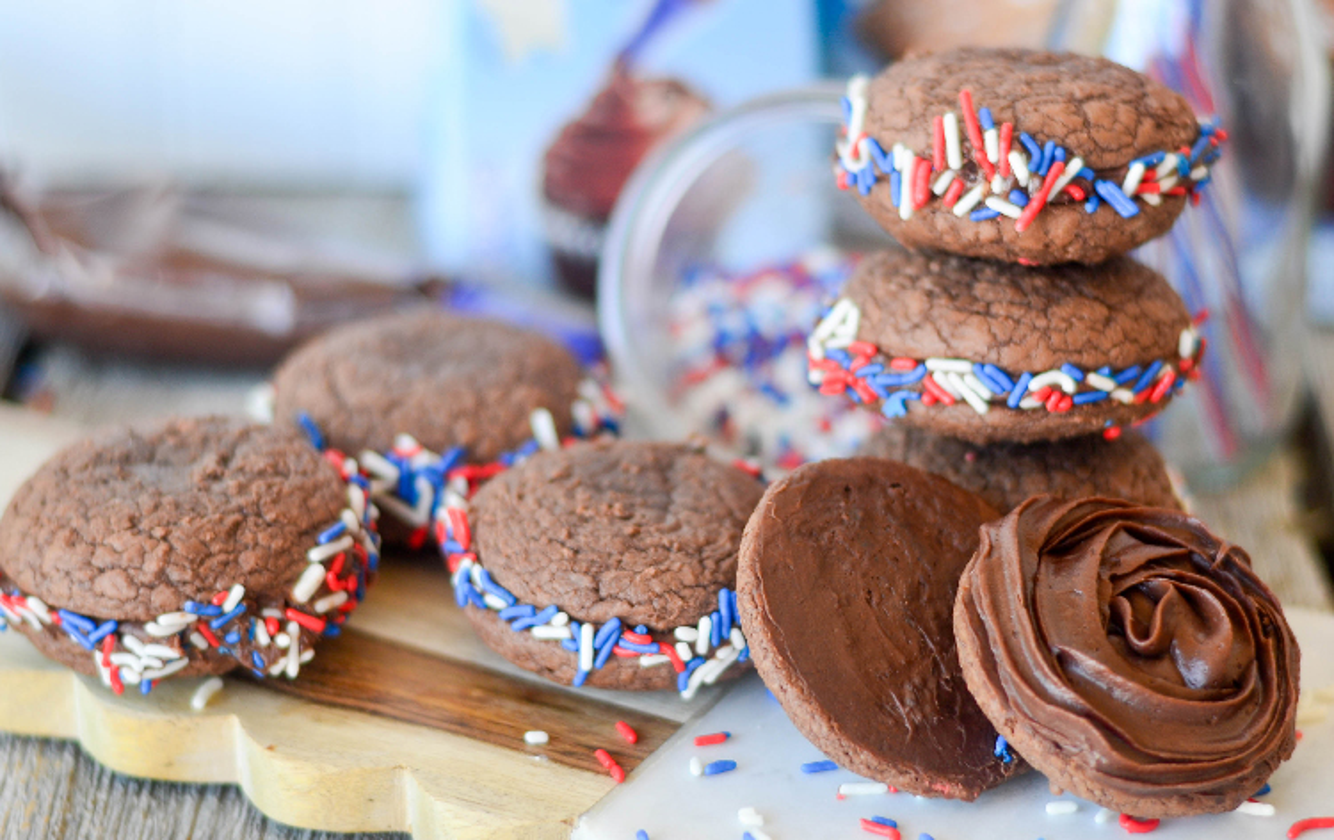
What's the distance between the frosting swirl on cookie located at [1130, 654] and pixel [344, 508]? approx. 146 millimetres
Determine whether pixel [669, 673] is positioned at a distance of less than 600 millimetres from the camera. Return a boolean. true
how far away is the chocolate cookie located at [1007, 344] from the camera in this shot approx. 312 millimetres
I'd like the distance from the camera to the frosting swirl on cookie located at [1130, 654]. approx. 296 millimetres
What's the length of the vector from pixel [888, 577] to pixel [1135, 541]? approx. 43 millimetres
From the camera, how far is pixel [888, 577]? approx. 316 millimetres
If I'm looking through this camera, how far away is pixel [1135, 541]? approx. 314 millimetres
